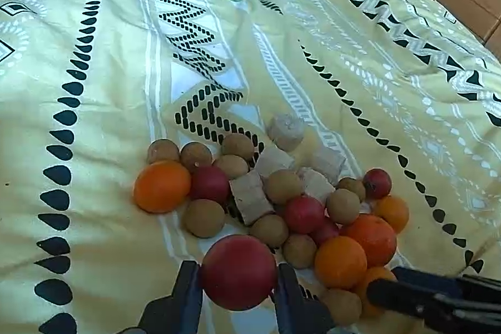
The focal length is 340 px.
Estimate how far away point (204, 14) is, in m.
0.444
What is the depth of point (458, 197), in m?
0.329
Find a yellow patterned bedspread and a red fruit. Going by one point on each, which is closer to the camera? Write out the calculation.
Yellow patterned bedspread: pixel (75, 205), depth ≈ 18.8 cm
Red fruit: pixel (239, 269), depth ≈ 10.5 cm
Comparison: 10.5 < 18.8
Closer to the camera: red fruit
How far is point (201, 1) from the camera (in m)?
0.481
